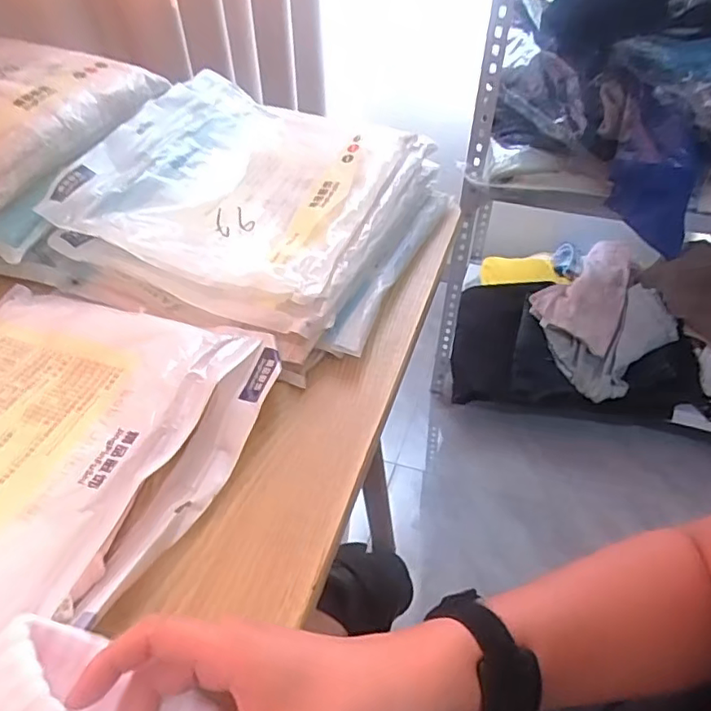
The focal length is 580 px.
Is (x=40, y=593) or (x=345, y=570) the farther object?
(x=345, y=570)

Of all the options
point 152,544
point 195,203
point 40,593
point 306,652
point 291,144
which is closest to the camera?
point 306,652

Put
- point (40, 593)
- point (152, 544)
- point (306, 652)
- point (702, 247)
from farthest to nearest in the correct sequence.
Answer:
1. point (702, 247)
2. point (152, 544)
3. point (40, 593)
4. point (306, 652)

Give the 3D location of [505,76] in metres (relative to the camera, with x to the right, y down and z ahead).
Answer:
(0.235, -0.437, 0.906)

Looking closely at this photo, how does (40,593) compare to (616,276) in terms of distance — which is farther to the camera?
(616,276)

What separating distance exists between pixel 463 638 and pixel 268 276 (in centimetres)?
30.4

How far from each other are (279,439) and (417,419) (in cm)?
97.3

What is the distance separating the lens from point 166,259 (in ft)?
1.61

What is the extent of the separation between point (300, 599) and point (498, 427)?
3.523 feet

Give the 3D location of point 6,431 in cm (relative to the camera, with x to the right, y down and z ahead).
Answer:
(-23.4, 5.1, 38.8)

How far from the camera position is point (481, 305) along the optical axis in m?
1.31

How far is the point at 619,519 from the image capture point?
1.20 meters

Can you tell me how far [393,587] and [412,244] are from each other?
0.36 meters

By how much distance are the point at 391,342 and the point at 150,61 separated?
2.024ft

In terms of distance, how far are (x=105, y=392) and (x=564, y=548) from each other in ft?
3.40

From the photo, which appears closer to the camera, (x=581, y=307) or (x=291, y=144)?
(x=291, y=144)

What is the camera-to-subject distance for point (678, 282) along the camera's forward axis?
1.27 metres

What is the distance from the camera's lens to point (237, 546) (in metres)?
0.37

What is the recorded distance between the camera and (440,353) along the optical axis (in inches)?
53.32

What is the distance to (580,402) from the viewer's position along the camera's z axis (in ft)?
4.05

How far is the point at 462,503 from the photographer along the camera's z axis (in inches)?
48.68

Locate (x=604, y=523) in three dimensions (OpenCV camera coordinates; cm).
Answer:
(51.7, 34.8, 119.8)

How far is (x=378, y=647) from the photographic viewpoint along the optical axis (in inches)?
11.13
